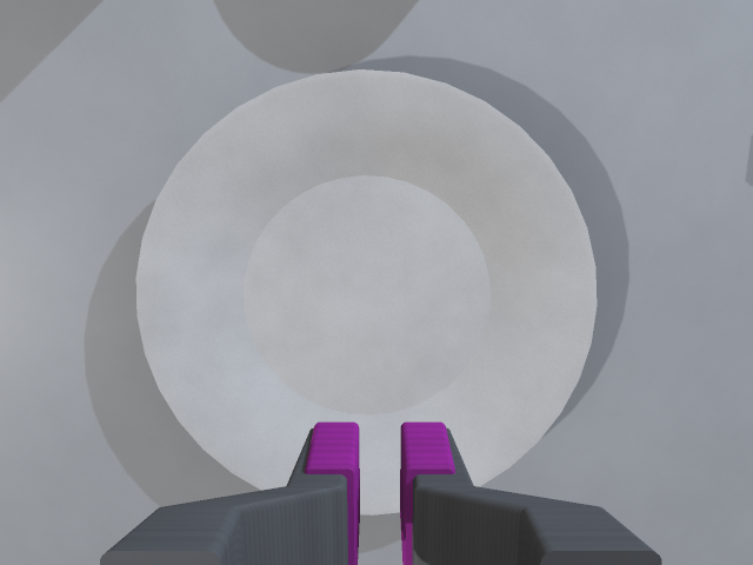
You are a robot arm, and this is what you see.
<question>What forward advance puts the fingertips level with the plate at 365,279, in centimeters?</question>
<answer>16.6 cm</answer>
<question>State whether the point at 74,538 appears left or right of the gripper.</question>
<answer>left</answer>
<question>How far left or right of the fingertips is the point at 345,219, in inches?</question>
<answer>0.6 in left</answer>
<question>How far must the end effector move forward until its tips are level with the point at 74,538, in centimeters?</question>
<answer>16.9 cm</answer>
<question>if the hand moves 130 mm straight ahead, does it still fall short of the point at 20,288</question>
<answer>yep</answer>
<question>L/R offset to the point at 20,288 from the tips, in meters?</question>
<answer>0.165 m left</answer>
